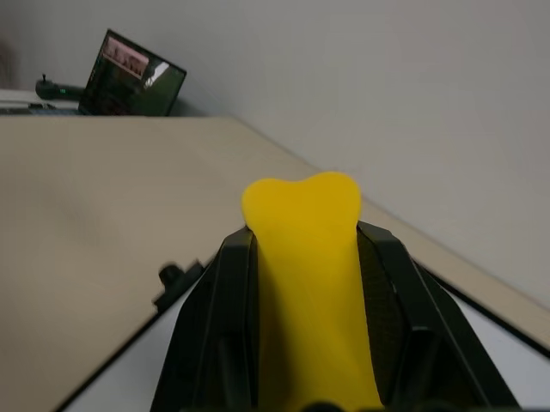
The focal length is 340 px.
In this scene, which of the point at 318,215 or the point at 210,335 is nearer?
the point at 210,335

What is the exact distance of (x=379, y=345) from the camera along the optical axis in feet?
0.242

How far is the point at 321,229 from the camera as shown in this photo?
8.9 cm

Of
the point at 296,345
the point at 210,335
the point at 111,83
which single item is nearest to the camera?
the point at 210,335

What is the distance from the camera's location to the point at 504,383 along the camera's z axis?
56 mm

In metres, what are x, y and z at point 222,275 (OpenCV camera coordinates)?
(-0.010, 0.015, 0.073)

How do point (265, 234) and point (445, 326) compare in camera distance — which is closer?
point (445, 326)

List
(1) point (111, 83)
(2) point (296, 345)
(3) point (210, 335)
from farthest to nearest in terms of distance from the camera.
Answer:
(1) point (111, 83)
(2) point (296, 345)
(3) point (210, 335)

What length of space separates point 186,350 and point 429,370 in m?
0.044

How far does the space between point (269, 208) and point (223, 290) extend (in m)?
0.030

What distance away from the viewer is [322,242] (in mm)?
88

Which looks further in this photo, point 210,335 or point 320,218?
point 320,218

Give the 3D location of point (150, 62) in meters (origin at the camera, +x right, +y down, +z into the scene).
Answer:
(-0.265, -0.317, 0.750)

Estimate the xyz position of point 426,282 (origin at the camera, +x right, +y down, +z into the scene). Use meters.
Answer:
(0.032, 0.016, 0.069)

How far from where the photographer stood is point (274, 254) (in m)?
0.089

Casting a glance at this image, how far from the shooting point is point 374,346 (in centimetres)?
7.8

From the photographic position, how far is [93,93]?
83.0 centimetres

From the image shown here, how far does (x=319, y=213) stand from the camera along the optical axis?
0.090 m

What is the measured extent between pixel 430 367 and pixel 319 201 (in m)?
0.046

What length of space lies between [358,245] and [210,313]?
0.044 m

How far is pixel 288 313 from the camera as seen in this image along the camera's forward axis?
0.280ft

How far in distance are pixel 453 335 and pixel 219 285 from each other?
0.147ft
